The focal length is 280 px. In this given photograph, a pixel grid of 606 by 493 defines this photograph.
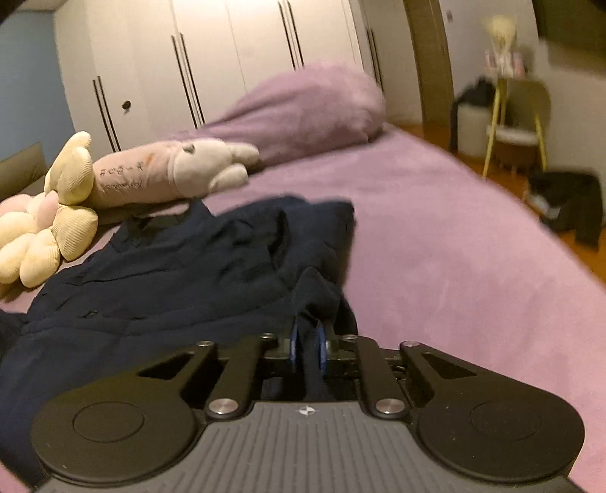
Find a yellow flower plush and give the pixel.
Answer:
(41, 231)

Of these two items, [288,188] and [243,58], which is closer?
[288,188]

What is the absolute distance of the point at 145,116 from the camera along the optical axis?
5.614 feet

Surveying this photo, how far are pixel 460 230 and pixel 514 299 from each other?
0.390ft

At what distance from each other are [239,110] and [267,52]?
4.364 ft

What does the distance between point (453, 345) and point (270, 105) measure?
67.4 cm

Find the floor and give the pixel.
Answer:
(592, 258)

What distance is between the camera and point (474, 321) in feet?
0.626

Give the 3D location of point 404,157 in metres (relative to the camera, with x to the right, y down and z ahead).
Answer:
(0.203, -0.207, 0.533)

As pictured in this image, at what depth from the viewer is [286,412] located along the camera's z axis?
0.055 metres

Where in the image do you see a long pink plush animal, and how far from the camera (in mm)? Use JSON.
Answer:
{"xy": [166, 175], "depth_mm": 567}

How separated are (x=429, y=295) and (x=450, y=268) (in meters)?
0.044

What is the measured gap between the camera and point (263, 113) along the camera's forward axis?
644 mm

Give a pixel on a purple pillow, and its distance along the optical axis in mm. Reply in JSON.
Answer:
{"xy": [303, 110], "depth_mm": 618}

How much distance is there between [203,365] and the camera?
7.5cm

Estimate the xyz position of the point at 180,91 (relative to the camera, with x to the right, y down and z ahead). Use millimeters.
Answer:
(-916, -1207, 1650)

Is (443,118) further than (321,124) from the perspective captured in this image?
Yes

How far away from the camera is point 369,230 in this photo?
0.331 m

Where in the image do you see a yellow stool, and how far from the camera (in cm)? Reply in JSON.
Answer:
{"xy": [515, 125], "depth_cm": 144.7}

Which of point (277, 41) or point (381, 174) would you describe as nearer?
point (381, 174)

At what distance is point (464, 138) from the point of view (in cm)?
172.9

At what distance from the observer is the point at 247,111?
66.8 cm
